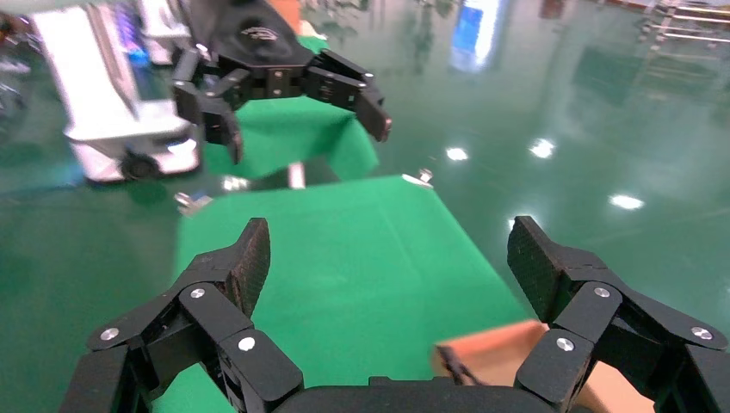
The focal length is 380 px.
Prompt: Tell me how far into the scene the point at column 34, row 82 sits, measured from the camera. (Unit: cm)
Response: Close to 282.5 centimetres.

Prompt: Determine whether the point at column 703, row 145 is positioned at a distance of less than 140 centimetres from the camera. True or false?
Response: False

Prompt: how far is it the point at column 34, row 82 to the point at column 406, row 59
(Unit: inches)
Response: roughly 116.5 inches

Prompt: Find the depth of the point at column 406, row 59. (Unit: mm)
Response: Close to 3367 millimetres.

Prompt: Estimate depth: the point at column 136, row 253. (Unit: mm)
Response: Depth: 1552 millimetres.

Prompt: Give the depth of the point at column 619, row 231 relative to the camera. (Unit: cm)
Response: The depth is 172.2 centimetres.

